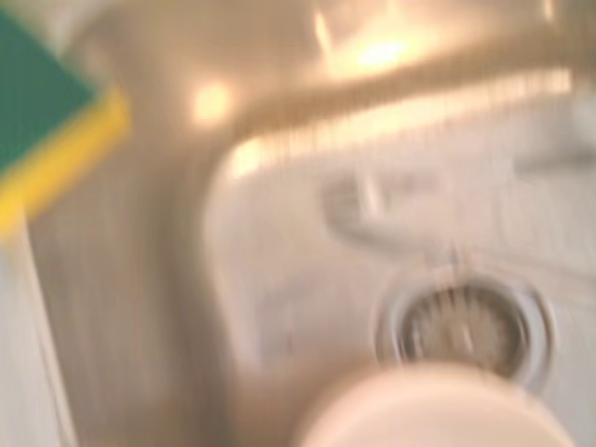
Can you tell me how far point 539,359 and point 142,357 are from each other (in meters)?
0.276

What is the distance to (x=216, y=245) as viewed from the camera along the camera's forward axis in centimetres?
39.3

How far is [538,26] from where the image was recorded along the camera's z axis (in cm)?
40.5

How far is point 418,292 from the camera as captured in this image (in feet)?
1.293

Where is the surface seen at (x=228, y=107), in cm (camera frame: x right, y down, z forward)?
(-5.5, -8.5, 39.6)

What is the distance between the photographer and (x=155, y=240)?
391 mm

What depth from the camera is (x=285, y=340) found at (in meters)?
0.391

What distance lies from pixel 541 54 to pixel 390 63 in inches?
4.28

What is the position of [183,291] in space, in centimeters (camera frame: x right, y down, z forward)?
(-8.5, 4.5, 38.9)

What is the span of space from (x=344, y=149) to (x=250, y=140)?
0.067 m

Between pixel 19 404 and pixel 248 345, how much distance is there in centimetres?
16.1

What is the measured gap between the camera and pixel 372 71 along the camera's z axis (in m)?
0.400

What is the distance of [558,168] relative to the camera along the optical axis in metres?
0.401

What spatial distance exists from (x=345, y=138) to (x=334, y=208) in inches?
1.99

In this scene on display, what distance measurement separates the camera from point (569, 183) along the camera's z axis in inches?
15.76

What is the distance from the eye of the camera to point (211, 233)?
0.393 metres

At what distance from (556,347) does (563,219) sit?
0.091m

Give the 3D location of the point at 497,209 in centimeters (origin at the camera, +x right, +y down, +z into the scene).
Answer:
(13.7, -1.2, 40.0)
